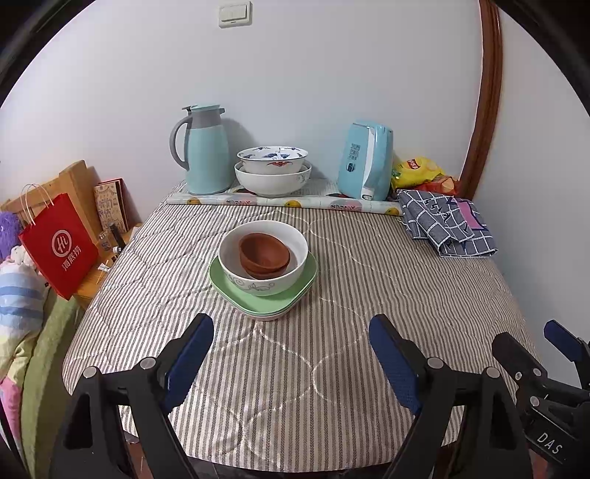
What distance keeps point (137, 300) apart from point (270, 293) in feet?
0.759

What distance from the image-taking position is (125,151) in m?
0.576

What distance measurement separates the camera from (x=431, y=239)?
40.7 cm

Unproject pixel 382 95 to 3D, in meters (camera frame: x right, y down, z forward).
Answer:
(0.258, -0.457, 0.487)

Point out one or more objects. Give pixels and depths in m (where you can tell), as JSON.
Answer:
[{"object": "striped table cloth", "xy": [332, 350], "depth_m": 0.273}, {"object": "red paper bag", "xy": [59, 245]}, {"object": "white patterned bowl", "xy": [264, 280]}, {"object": "rolled mat", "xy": [280, 202], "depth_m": 0.512}, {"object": "blue kettle", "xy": [367, 162], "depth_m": 0.480}, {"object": "pale blue thermos jug", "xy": [207, 151], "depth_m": 0.489}]

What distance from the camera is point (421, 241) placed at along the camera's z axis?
45.5 centimetres

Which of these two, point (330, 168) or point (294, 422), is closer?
point (294, 422)

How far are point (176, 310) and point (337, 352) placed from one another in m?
0.238

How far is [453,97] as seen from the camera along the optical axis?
44.2cm

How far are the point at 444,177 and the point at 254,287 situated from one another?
59.3 cm

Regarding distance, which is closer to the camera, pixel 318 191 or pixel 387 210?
pixel 387 210

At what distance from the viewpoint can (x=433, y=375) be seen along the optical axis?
64 millimetres

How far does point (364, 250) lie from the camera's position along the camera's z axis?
42.1cm

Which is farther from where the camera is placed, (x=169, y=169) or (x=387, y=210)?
(x=169, y=169)

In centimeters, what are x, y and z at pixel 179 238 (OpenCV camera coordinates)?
(-23.2, -3.6, 43.0)

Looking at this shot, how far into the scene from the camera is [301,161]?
0.506 meters

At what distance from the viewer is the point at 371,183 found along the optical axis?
486 mm

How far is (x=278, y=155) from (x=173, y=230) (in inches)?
13.89
